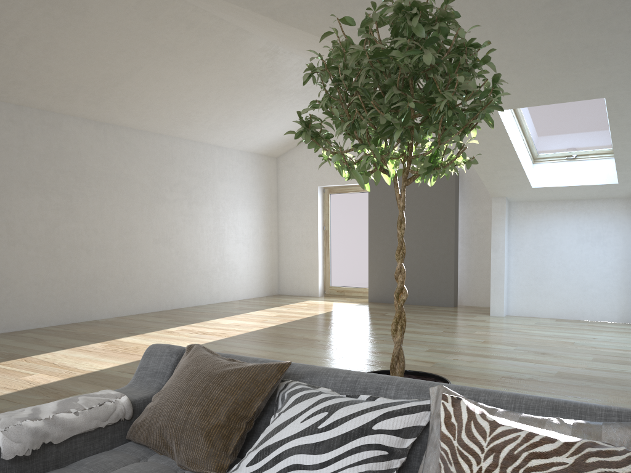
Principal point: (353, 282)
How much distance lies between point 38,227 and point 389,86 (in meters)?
6.58

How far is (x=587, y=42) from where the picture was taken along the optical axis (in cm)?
466

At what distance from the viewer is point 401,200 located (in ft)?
6.86

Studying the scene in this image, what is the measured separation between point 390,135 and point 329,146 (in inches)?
12.1

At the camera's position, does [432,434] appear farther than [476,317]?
No

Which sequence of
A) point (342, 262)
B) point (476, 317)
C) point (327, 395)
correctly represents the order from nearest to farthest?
point (327, 395)
point (476, 317)
point (342, 262)

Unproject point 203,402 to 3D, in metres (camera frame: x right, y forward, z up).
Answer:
(-0.47, 1.73, -0.38)

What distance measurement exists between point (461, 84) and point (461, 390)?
955 millimetres

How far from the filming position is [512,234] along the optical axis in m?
7.93

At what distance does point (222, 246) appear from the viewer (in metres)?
9.77

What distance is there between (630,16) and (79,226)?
22.3ft

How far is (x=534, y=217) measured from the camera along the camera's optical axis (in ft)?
25.5

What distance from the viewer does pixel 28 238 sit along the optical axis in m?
6.84

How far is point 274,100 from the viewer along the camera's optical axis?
8684 millimetres

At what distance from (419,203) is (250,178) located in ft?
11.0

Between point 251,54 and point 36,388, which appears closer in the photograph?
point 36,388

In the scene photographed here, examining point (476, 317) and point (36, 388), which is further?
point (476, 317)

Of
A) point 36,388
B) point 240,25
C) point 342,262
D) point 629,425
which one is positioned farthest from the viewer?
point 342,262

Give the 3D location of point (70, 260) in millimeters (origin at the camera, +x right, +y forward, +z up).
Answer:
(-3791, 7331, 282)

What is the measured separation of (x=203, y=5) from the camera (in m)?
5.81

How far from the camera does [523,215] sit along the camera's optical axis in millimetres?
7840

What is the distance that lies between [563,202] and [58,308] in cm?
695

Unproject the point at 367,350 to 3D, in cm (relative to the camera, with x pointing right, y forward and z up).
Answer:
(14, 554, -69)
